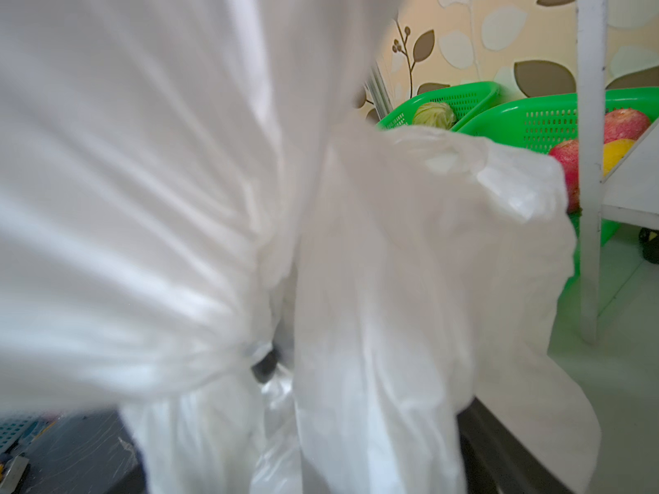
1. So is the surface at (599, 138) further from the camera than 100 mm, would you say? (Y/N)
Y
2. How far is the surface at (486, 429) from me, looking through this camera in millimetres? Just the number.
64
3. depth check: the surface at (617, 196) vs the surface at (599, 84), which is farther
surface at (617, 196)
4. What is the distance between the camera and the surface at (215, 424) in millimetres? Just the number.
79
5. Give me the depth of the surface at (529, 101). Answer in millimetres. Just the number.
425
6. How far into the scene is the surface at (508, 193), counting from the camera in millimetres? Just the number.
115
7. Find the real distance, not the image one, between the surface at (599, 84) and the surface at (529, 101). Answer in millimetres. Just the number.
367
